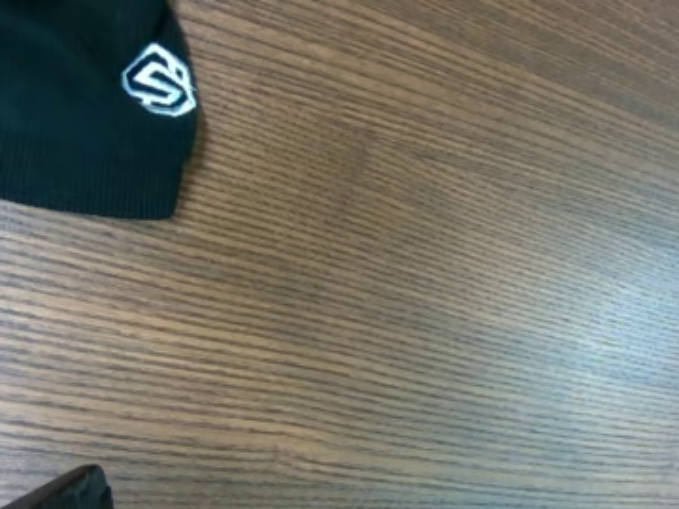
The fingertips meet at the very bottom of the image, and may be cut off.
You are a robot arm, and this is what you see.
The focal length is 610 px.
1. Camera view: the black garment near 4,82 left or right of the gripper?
left
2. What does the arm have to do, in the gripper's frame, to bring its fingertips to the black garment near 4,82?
left 0.084m, up 0.054m and forward 0.060m
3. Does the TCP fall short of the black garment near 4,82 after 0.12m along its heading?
no
